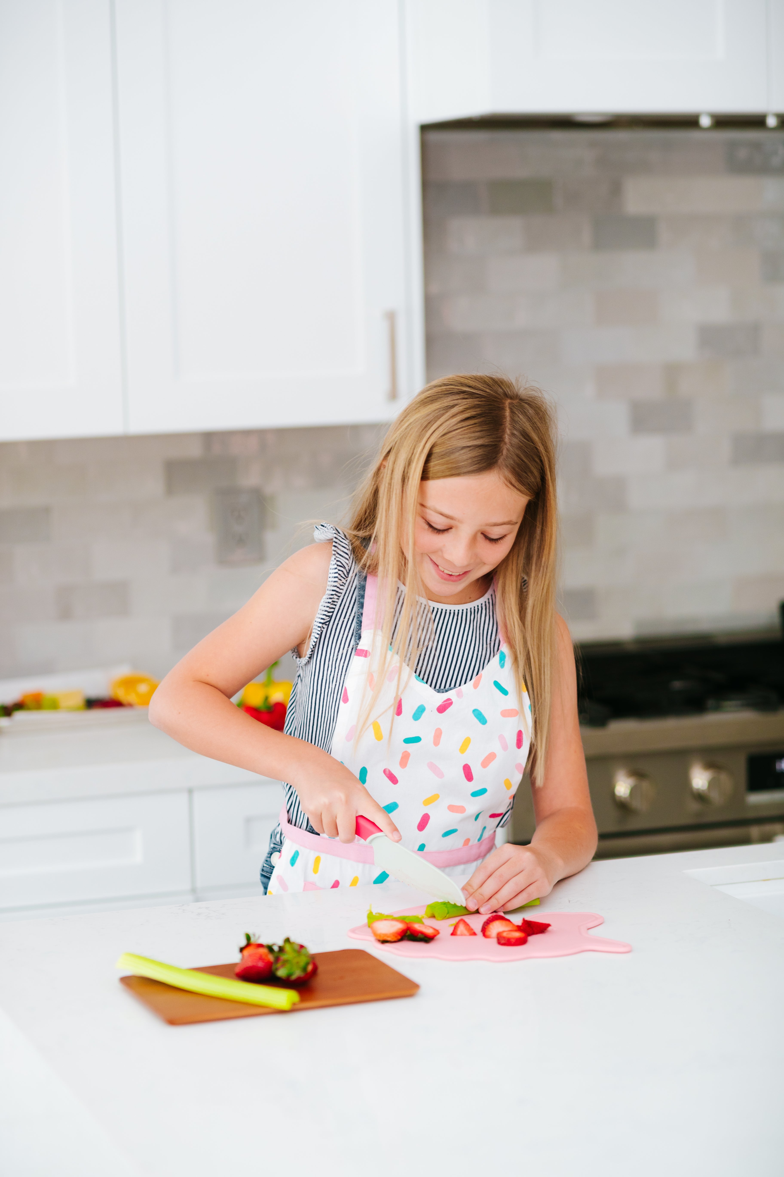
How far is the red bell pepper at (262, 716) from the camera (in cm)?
327.2
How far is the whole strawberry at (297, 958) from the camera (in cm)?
223.5
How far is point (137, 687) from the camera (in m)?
3.410
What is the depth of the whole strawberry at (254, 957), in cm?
224.5
